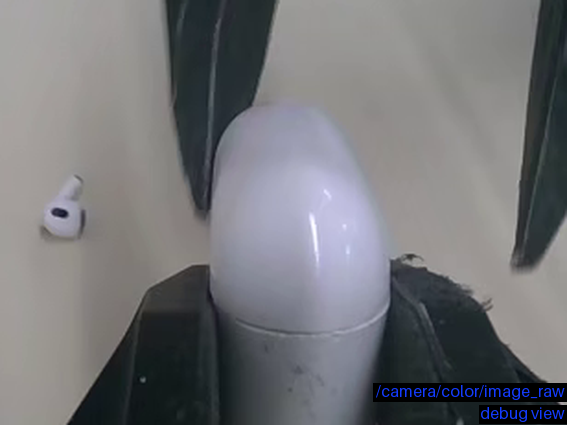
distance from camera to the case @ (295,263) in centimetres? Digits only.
7.5
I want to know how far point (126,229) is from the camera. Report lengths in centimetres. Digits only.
27.9
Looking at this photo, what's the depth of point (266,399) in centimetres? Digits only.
7.8
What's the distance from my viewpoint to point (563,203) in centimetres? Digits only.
9.9
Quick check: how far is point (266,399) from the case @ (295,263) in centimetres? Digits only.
1.6
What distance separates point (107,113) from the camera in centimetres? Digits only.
32.0
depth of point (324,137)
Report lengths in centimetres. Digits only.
8.8
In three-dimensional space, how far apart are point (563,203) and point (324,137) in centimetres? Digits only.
3.5
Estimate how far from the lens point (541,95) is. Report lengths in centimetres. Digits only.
10.5
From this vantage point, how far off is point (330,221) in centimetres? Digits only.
7.7
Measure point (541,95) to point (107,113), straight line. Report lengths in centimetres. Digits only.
24.5
